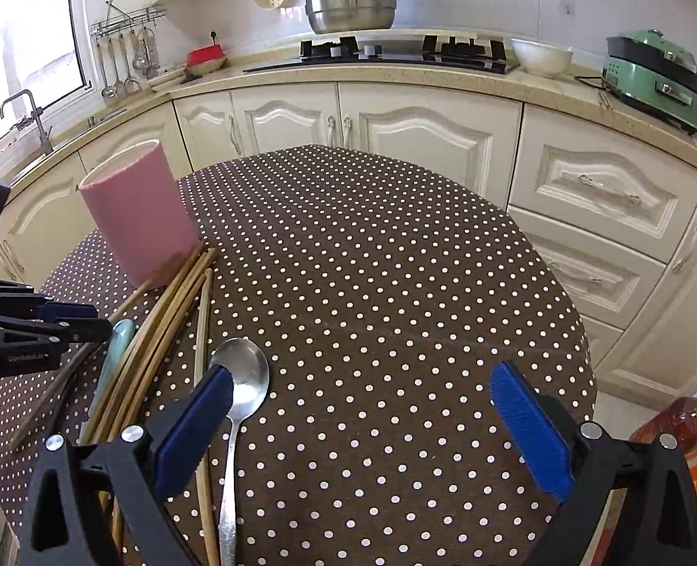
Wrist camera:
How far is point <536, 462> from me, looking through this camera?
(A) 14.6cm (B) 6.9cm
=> (B)
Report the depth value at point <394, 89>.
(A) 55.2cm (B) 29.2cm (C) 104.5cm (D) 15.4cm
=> (A)
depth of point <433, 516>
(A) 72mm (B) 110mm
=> (B)
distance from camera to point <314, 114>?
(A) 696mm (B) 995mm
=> (A)
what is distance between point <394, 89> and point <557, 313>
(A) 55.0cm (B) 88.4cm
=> (A)
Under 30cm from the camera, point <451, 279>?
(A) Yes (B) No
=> (A)
